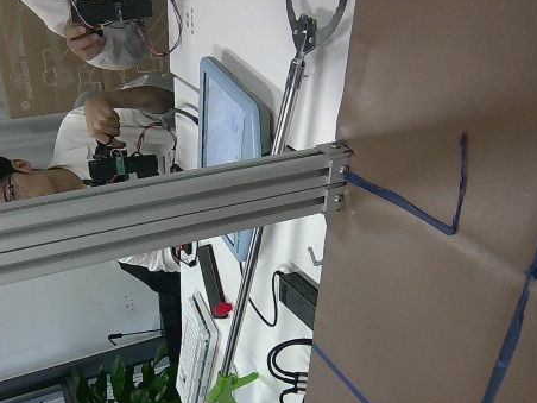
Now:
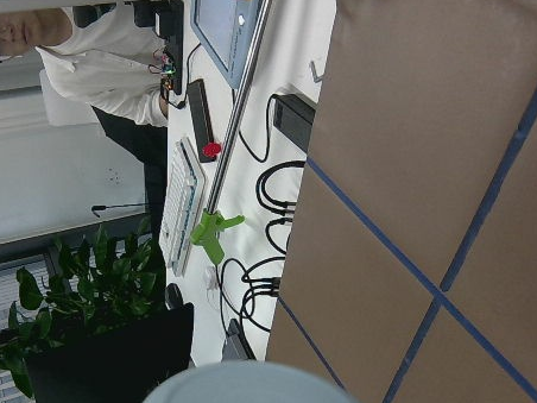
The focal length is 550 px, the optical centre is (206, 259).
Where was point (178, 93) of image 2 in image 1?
[189, 253]
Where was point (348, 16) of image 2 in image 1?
[337, 234]
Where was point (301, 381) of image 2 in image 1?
out of view
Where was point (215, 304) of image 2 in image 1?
out of view
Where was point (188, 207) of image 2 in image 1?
[203, 358]
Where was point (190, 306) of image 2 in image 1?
out of view
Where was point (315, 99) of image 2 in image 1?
[316, 280]
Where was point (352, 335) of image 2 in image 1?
out of view
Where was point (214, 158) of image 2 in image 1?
[226, 316]
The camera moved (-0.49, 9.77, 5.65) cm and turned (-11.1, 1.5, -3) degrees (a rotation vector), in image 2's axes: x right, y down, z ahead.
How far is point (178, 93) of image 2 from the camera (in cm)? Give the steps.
Same point in image 1: (189, 253)
Lens distortion: small
With the camera's turn undone = (189, 253) rotated by (11.1, -1.5, 3) degrees = (177, 144)
Shift in y = 144 − 93 = 51 px
Pixels from centre = 144 − 259 = -115 px
Depth = (focal length × move down − pixels from centre × move ahead) / shift = (550 × 9.77 − (-115) × 5.65) / 51 = (5373.5 − (-649.75)) / 51 = 6023.25 / 51 = 118.1 cm
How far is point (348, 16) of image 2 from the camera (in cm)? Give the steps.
Same point in image 1: (337, 234)
Lens distortion: small
With the camera's turn undone = (337, 234) rotated by (11.1, -1.5, 3) degrees = (329, 132)
Shift in y = 132 − 16 = 116 px
Pixels from centre = 132 − 259 = -127 px
Depth = (focal length × move down − pixels from centre × move ahead) / shift = (550 × 9.77 − (-127) × 5.65) / 116 = (5373.5 − (-717.55)) / 116 = 6091.05 / 116 = 52.5 cm
